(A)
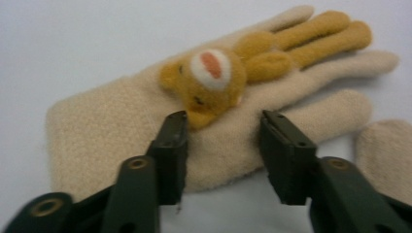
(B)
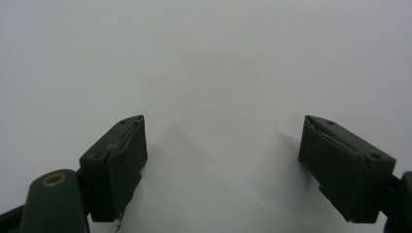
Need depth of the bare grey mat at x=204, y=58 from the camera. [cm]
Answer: 13.8 cm.
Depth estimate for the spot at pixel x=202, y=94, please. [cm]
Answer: 12.5 cm.
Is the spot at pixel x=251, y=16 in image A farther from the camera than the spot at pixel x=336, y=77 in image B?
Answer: Yes.
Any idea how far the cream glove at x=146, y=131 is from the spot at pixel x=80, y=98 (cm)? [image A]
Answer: 4.6 cm.
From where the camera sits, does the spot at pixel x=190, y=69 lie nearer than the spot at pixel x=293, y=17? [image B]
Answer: Yes.
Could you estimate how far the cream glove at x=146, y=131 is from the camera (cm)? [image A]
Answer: 9.9 cm.
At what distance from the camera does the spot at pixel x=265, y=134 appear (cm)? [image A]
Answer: 8.3 cm.
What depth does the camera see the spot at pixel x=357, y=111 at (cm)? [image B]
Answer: 11.9 cm.
